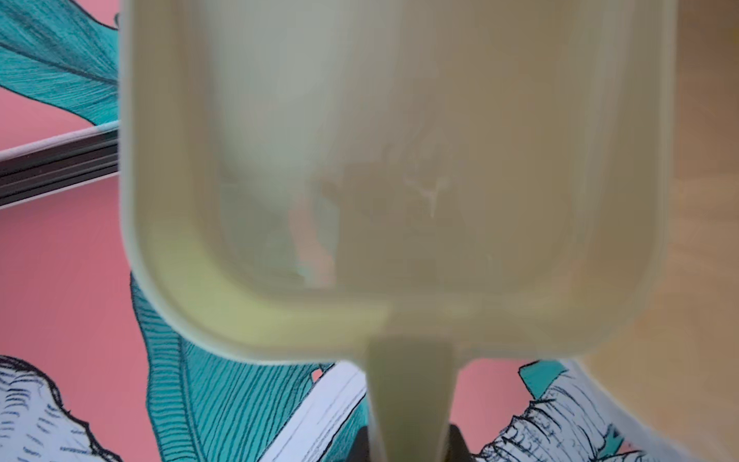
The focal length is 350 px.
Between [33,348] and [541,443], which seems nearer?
[541,443]

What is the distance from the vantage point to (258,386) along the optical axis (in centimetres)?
36.6

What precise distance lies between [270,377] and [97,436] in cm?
15.9

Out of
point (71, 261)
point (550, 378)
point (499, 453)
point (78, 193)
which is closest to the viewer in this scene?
point (499, 453)

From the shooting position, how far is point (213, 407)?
1.180 feet

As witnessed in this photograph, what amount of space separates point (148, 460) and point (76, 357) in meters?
0.121

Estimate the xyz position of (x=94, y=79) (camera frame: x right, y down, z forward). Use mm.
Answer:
(-269, -140, 386)

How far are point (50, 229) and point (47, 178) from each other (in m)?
0.054

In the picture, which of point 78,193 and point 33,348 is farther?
point 78,193

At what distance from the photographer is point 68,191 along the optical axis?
440 millimetres

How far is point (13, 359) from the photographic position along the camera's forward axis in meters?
0.377

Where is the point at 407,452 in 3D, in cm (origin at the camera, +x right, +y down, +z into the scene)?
(0.8, 4.4, 7.2)

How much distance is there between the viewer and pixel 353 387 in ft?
1.196

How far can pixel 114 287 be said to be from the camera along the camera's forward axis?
402 millimetres

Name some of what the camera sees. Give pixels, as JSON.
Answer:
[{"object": "pale green dustpan", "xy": [395, 159]}]

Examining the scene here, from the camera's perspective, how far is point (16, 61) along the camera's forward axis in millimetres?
351

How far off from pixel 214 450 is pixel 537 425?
1.080ft

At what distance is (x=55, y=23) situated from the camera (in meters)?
0.335
